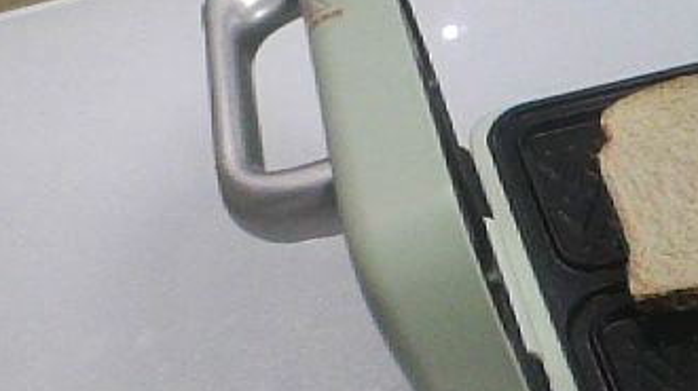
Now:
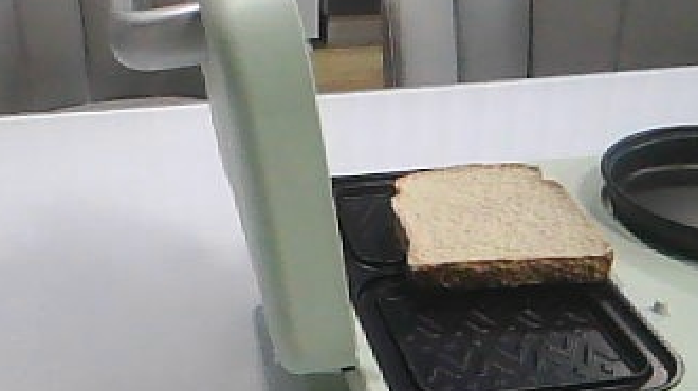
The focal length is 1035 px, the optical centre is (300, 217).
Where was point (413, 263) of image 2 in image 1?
[636, 287]
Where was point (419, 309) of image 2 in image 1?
[647, 341]
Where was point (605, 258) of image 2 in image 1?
out of view
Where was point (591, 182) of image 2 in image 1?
out of view
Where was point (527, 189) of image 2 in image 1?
out of view
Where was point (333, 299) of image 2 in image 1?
out of view
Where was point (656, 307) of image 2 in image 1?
out of view
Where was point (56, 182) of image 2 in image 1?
[197, 83]
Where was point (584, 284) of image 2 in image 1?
out of view
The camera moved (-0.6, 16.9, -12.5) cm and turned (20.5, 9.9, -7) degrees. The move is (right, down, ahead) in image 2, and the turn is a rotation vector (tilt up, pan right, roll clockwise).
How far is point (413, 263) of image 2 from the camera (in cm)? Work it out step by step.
Same point in image 1: (636, 287)
Lens distortion: small
Without the rotation = (636, 287) rotated by (-20.5, -9.9, 7) degrees = (434, 708)
Parallax in y = 708 - 263 = 445 px
Pixels from centre = 708 - 217 = 491 px
Depth = (focal length · move down - pixels from centre · move ahead) / parallax = (1035 · 16.9 - 491 · (-12.5)) / 445 = (17491.5 - (-6137.5)) / 445 = 23629 / 445 = 53.1 cm
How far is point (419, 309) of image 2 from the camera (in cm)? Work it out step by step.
Same point in image 1: (647, 341)
Lens distortion: small
Without the rotation = (647, 341) rotated by (-20.5, -9.9, 7) degrees = (443, 773)
Parallax in y = 773 - 309 = 464 px
Pixels from centre = 773 - 217 = 556 px
Depth = (focal length · move down - pixels from centre · move ahead) / parallax = (1035 · 16.9 - 556 · (-12.5)) / 464 = (17491.5 - (-6950)) / 464 = 24441.5 / 464 = 52.7 cm
